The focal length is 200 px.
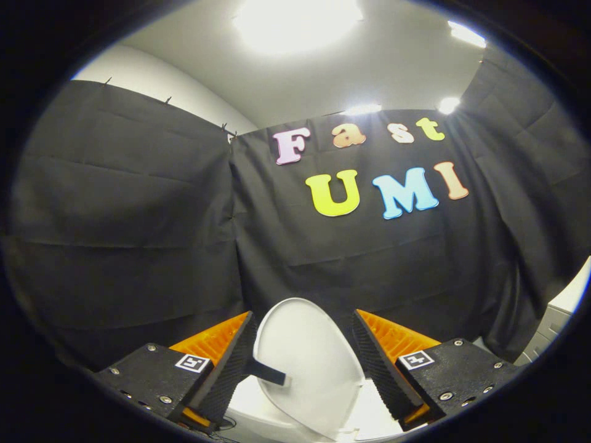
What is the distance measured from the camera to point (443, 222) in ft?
3.157

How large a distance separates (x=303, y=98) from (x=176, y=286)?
8.953 ft

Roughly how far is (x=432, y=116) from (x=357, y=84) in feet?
3.789

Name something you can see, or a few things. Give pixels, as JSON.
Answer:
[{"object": "toilet lid", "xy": [307, 362]}]

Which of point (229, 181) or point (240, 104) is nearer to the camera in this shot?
point (229, 181)

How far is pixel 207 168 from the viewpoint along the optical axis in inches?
43.24

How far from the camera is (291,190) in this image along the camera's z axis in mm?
1206

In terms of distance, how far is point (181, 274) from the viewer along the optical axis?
74.0 centimetres

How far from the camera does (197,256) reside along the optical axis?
2.813ft

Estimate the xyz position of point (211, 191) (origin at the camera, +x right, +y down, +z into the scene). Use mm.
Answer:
(-485, -200, 1085)

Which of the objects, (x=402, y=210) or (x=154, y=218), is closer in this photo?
(x=154, y=218)

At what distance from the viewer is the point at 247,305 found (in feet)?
3.347

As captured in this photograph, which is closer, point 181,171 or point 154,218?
point 154,218

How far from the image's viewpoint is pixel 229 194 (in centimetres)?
120.7

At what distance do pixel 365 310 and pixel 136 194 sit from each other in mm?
1245

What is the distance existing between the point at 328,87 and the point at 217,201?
2.174 m

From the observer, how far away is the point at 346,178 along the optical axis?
3.905 ft

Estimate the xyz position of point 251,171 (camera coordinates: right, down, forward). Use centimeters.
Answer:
(-29.3, -38.1, 127.8)
